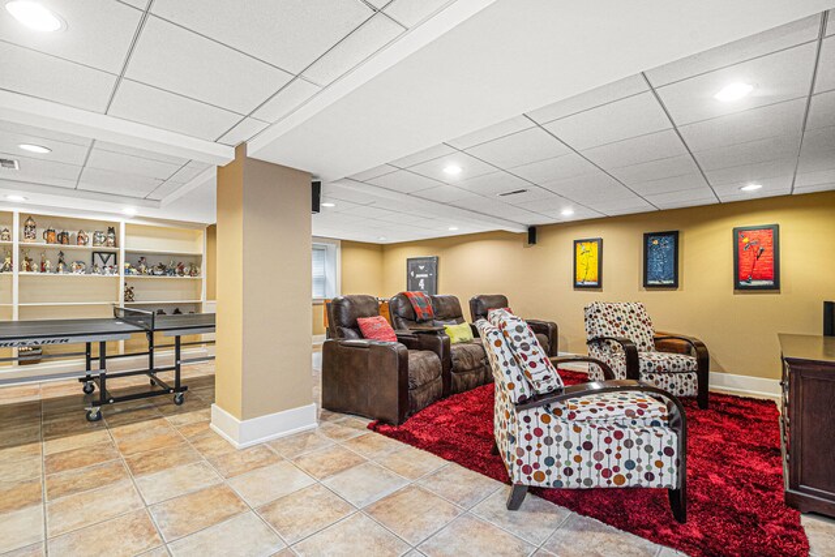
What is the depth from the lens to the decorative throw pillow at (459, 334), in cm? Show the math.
Edges: (445, 332), (472, 332)
True size across the line of sight ≈ 33.9 cm
Apparent size = 472 − 445 = 27 px
Focal length ≈ 390 px
Distance from the camera = focal length × true size / apparent size = 390 × 33.9 / 27 = 489.7 cm
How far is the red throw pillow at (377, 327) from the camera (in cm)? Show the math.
Edges: (359, 329), (394, 329)
True size across the line of sight ≈ 34.2 cm
Apparent size = 394 − 359 = 35 px
Distance from the camera = focal length × true size / apparent size = 390 × 34.2 / 35 = 381.1 cm
